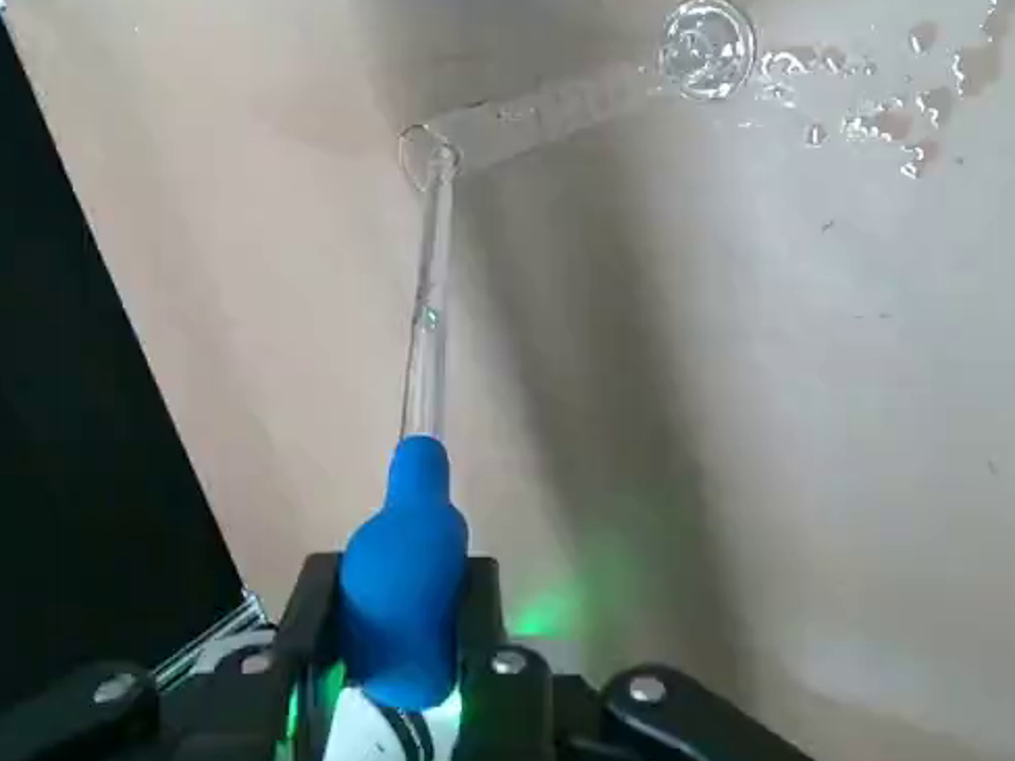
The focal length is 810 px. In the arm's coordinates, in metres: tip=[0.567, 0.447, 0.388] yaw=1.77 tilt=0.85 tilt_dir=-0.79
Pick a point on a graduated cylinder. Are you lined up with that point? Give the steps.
Graduated cylinder: pixel (560, 115)
Going straight down, the gripper lands at: (975, 124)
Error right in the image ~ -0.145 m
Error up in the image ~ 0.008 m
Image right, in the arm's axes = (cos(yaw), sin(yaw)) = (cos(1.77), sin(1.77)) = (-0.198, 0.980)
Image up, in the arm's axes = (-sin(yaw), cos(yaw)) = (-0.980, -0.198)
Move = error right * image right + error up * image up = -0.145 * (-0.198, 0.980) + 0.008 * (-0.980, -0.198) = (0.021, -0.144) m
New position = tip + move = (0.567, 0.447) + (0.021, -0.144) = (0.588, 0.303) m
Distance to move = sqrt(0.021**2 + (-0.144)**2) = 0.146 m
Lined up (within 0.02 m)? 0.146 >= 0.02, so no
